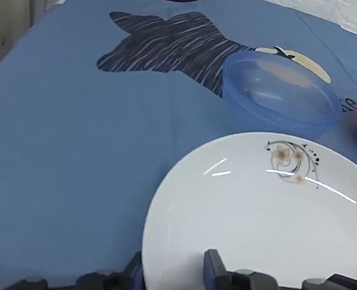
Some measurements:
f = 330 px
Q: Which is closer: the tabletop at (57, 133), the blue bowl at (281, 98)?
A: Going with the tabletop.
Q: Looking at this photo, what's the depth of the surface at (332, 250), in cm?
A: Maybe 18.3 centimetres.
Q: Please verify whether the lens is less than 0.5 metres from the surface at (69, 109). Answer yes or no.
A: yes
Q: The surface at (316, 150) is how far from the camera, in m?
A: Looks like 0.215 metres.
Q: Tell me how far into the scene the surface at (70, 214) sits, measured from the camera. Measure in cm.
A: Roughly 18.3 centimetres.
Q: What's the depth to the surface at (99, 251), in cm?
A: About 16.9 centimetres from the camera.
